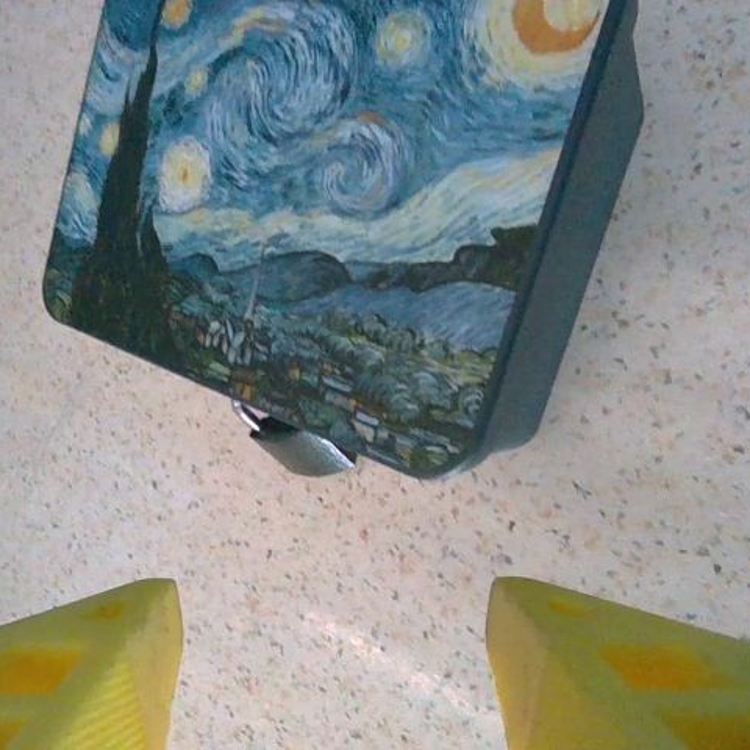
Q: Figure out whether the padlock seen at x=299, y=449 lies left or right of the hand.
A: Left.
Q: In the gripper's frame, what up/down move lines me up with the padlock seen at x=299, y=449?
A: Down: 5.0 centimetres.
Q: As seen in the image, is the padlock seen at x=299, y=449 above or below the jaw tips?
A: Above.
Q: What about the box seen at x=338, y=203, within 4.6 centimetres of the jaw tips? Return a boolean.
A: False
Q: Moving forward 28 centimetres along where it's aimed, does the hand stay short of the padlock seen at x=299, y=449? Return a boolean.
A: False
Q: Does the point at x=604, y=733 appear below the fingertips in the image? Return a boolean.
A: True.
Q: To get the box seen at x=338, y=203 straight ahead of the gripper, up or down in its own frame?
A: Up.
